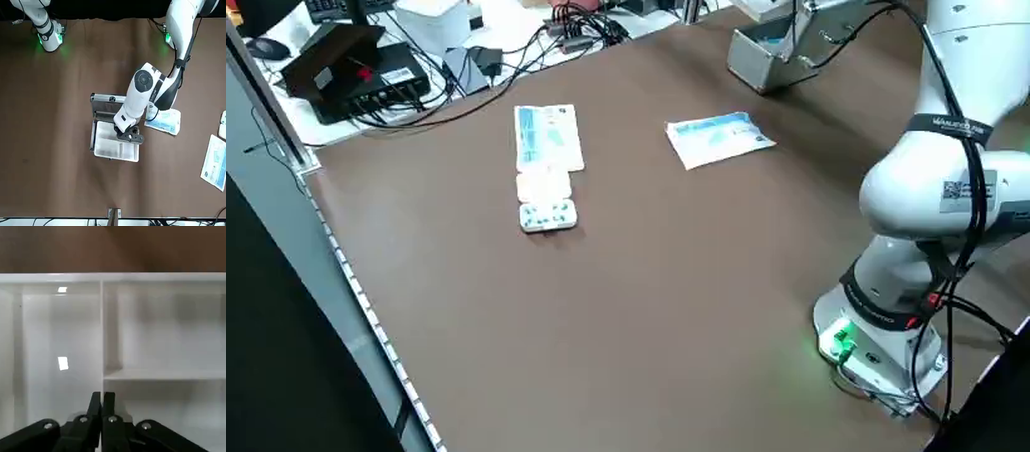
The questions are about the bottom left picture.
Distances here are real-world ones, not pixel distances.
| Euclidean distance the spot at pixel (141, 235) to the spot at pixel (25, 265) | 23cm |
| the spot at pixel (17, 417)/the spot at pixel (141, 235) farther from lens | the spot at pixel (141, 235) |
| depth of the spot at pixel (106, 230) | 39cm |
